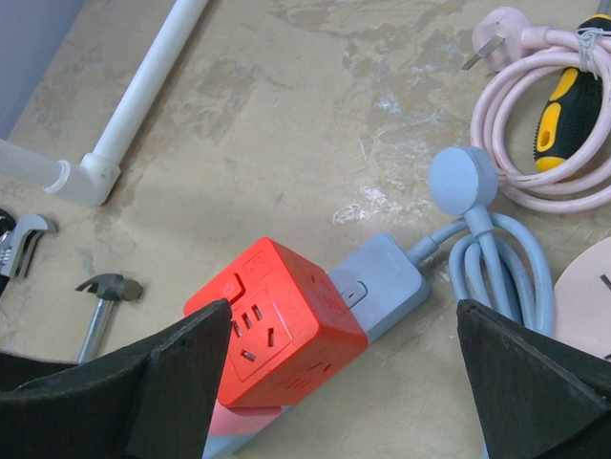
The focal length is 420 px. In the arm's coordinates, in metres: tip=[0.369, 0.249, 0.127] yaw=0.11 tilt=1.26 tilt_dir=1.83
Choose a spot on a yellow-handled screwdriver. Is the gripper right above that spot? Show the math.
Yellow-handled screwdriver: at (570, 112)
Where the gripper would land: (425, 349)
Gap right in the picture ~ 0.096 m
Gap up in the picture ~ 0.110 m
Picture right, in the arm's axes = (cos(yaw), sin(yaw)) = (cos(0.11), sin(0.11)) = (0.994, 0.110)
Picture up, in the arm's axes = (-sin(yaw), cos(yaw)) = (-0.110, 0.994)
Move = gap right * picture right + gap up * picture up = 0.096 * (0.994, 0.110) + 0.110 * (-0.110, 0.994) = (0.083, 0.120) m
Target = tip + move = (0.369, 0.249) + (0.083, 0.120) = (0.452, 0.369) m
Distance to move = sqrt(0.083**2 + 0.120**2) = 0.146 m
Lined up (within 0.02 m)? 0.146 >= 0.02, so no
